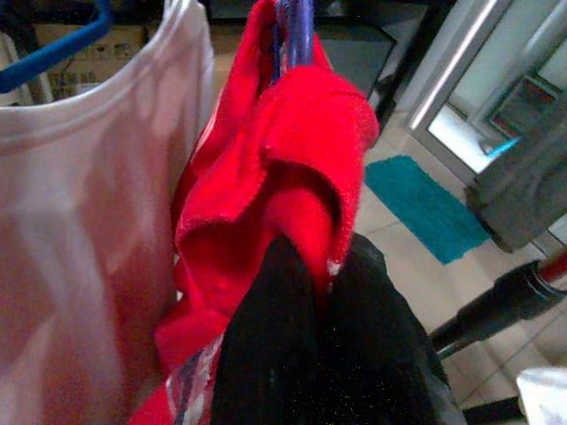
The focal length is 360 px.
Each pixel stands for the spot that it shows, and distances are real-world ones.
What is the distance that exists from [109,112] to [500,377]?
119.7 cm

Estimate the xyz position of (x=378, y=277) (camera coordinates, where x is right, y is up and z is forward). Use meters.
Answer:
(0.018, -0.013, 0.066)

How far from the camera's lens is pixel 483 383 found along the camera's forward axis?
3.181ft

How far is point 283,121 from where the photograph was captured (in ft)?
0.26

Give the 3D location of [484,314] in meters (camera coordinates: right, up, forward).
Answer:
(0.166, -0.089, 0.293)

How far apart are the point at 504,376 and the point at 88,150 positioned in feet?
3.96

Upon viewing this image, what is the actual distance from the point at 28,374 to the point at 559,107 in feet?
4.55

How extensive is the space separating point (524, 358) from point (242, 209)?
126.9 centimetres

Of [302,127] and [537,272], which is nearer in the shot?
[302,127]

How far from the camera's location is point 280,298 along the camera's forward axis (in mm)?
63

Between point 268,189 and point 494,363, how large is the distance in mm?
1197

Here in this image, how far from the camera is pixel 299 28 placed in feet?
0.34

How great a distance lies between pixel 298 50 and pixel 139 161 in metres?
0.13

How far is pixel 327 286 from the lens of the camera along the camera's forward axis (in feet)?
0.23

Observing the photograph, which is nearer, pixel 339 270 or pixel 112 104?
pixel 339 270

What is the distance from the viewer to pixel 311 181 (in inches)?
2.96

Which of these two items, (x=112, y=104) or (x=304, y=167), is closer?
(x=304, y=167)

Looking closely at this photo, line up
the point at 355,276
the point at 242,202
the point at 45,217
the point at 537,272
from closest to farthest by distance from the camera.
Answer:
the point at 355,276
the point at 242,202
the point at 45,217
the point at 537,272

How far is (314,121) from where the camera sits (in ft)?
0.25

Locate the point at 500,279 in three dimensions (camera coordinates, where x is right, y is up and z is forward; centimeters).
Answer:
(17.9, -5.9, 29.1)

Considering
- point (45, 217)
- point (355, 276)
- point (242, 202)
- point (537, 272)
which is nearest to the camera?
point (355, 276)

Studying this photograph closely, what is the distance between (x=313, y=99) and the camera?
0.08 meters

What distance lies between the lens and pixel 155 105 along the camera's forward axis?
7.74 inches
